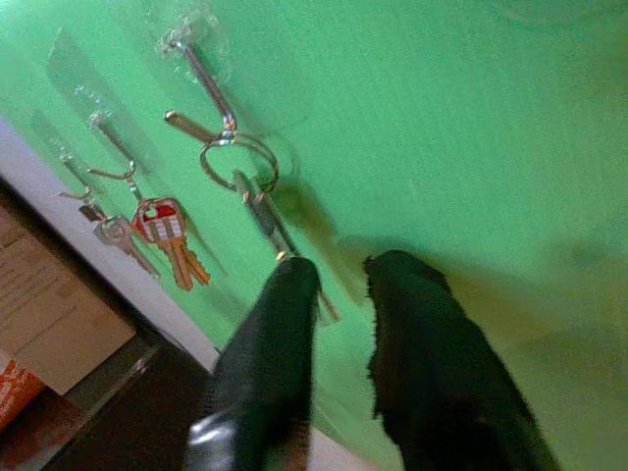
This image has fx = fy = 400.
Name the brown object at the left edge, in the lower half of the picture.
A cardboard box
How far back from the lens is the spot at (517,255)? Use cm. Reply in plain English.
8.0 centimeters from the camera.
What depth does the camera see the key near (263,213) at? Use cm. Reply in plain English.
The key near (263,213) sits about 11.0 centimeters away.
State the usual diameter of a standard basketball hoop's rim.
18 inches (about 46 cm)
What's the distance from my viewpoint to the spot at (158,362)? Use cm. Reply in plain English.
I'd estimate 82.4 centimeters.
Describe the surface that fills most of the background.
It is a smooth, bright green upright panel with hooks stuck to it.
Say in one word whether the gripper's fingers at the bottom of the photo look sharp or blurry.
Blurry
